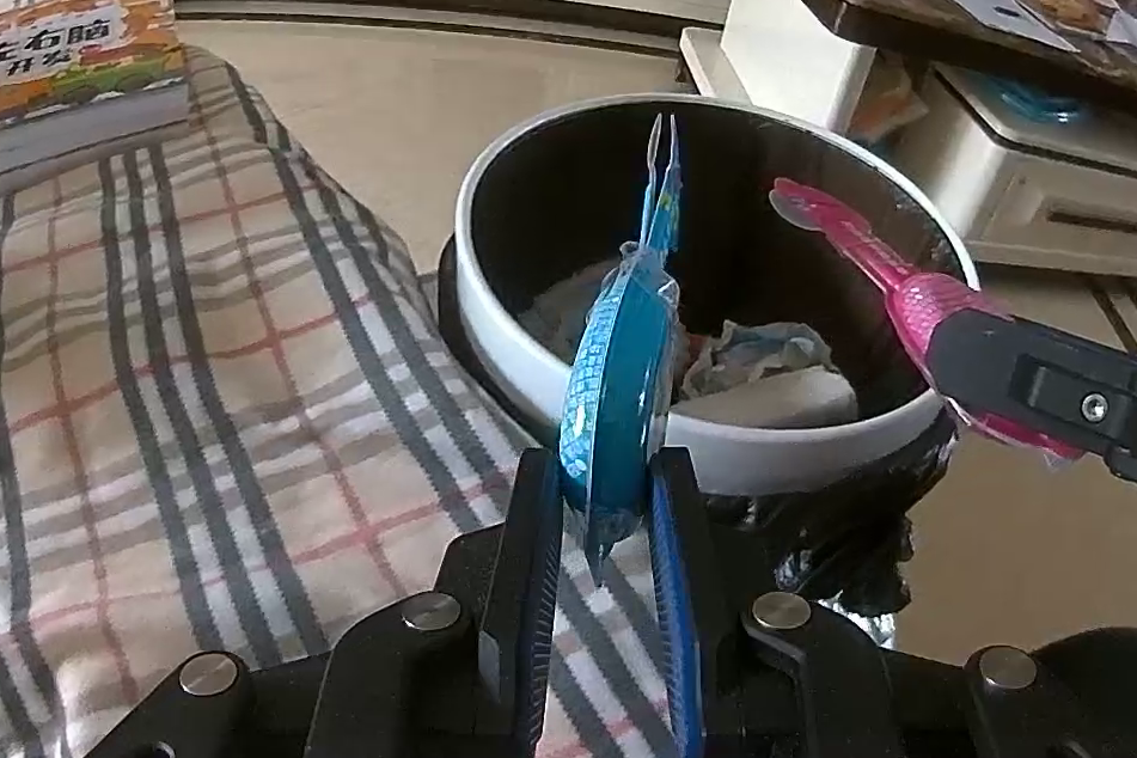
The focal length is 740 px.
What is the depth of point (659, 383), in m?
0.122
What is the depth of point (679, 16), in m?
1.632
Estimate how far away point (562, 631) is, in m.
0.171
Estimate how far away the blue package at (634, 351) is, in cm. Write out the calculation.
Actual size ≈ 1.6 cm
Opposite edges: (578, 342), (673, 358)
Size in pixels = √((673 - 578)² + (358 - 342)²) = 96 px
Depth = focal length · actual size / size in pixels = 740 · 1.6 / 96 = 12.3 cm
